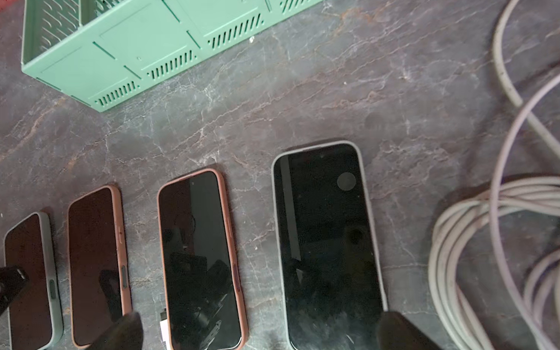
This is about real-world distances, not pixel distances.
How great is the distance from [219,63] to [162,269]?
0.208 m

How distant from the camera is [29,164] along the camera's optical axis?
0.332m

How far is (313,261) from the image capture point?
19.8 centimetres

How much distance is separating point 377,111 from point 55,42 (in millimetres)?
352

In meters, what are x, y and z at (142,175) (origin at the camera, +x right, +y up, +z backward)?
(-0.156, -0.001, -0.274)

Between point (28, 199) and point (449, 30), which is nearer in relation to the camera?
point (449, 30)

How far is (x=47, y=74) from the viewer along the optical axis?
0.243 metres

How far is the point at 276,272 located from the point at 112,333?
15.2 cm

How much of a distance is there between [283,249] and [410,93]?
0.513 ft

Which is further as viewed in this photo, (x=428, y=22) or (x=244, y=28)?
(x=244, y=28)

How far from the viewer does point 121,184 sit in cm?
27.9

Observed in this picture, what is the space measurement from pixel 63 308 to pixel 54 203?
0.124 m

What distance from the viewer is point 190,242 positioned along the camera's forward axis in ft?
0.751

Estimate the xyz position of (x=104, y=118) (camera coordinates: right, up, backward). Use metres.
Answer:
(-0.227, 0.068, -0.310)

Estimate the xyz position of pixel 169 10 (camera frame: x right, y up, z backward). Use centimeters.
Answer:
(-9.9, 13.7, -22.3)

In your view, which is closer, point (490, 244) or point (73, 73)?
point (490, 244)

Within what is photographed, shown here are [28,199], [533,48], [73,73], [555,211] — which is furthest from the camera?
[28,199]

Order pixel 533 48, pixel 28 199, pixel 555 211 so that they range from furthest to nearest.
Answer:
pixel 28 199
pixel 533 48
pixel 555 211

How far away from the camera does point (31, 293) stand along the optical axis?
26.6cm

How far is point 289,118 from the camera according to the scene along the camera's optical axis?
0.796ft

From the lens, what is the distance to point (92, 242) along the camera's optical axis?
10.18 inches

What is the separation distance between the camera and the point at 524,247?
17.8 cm

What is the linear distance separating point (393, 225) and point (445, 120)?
85 mm
